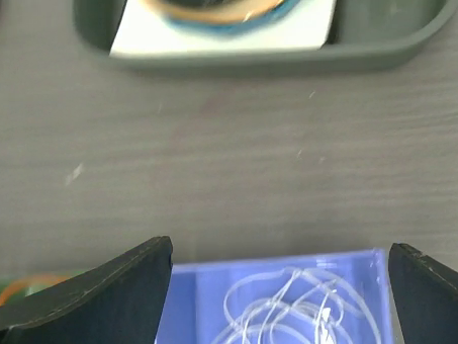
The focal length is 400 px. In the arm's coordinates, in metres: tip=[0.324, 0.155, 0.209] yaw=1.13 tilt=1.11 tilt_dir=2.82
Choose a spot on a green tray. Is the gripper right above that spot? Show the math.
Green tray: at (392, 6)
Spot straight below the gripper: (336, 276)
Gap right in the image ≈ 0.059 m
Gap up in the image ≈ 0.240 m
Image right, in the arm's axes = (cos(yaw), sin(yaw)) = (cos(1.13), sin(1.13)) = (0.427, 0.904)
Image up, in the arm's axes = (-sin(yaw), cos(yaw)) = (-0.904, 0.427)
Move = gap right × image right + gap up × image up = 0.059 × (0.427, 0.904) + 0.240 × (-0.904, 0.427) = (-0.192, 0.156) m
Goal = tip + move = (0.324, 0.155) + (-0.192, 0.156) = (0.132, 0.311) m
Distance to move = √((-0.192)² + 0.156²) = 0.247 m
Lined up (within 0.02 m)? 0.247 ≥ 0.02, so no
